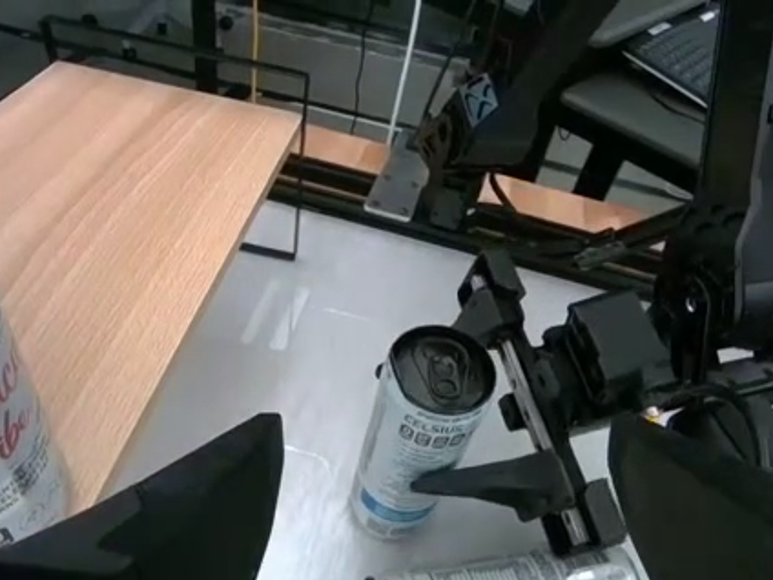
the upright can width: 5.4 cm
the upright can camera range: 29.6 cm
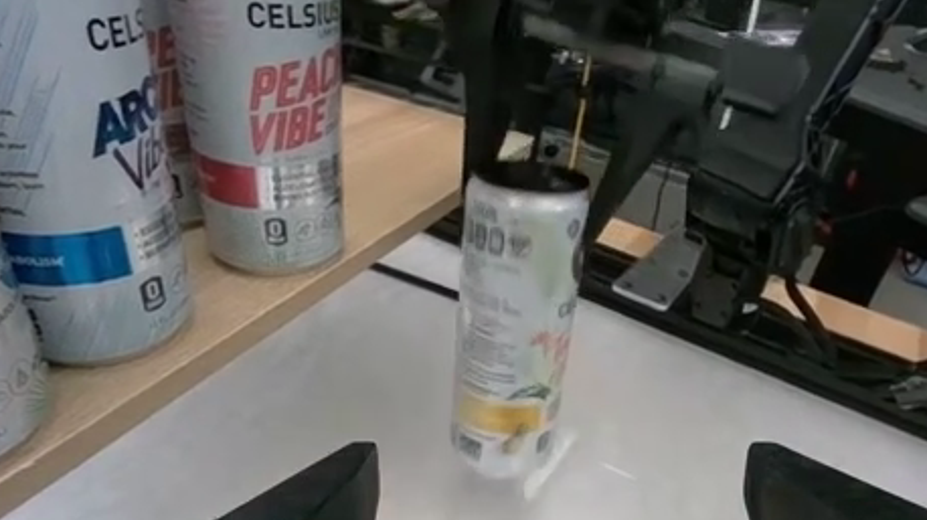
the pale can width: 5.5 cm
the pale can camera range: 29.9 cm
